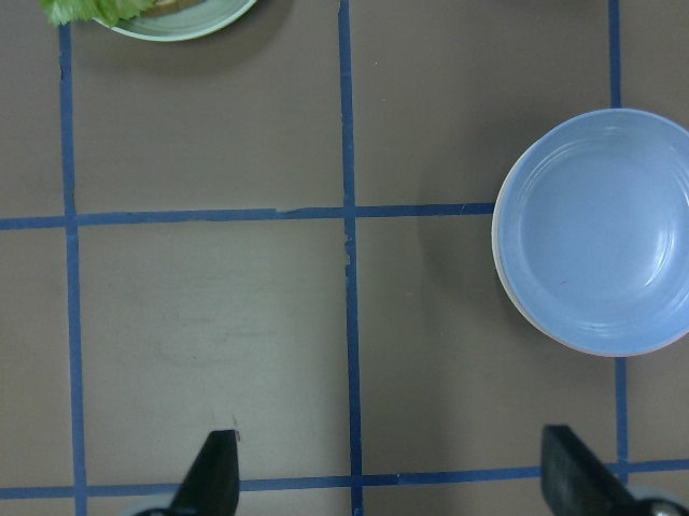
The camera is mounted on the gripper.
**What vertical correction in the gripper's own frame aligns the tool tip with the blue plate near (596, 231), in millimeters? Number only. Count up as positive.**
50

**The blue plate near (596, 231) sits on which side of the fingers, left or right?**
right

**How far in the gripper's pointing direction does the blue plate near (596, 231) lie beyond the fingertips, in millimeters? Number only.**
293

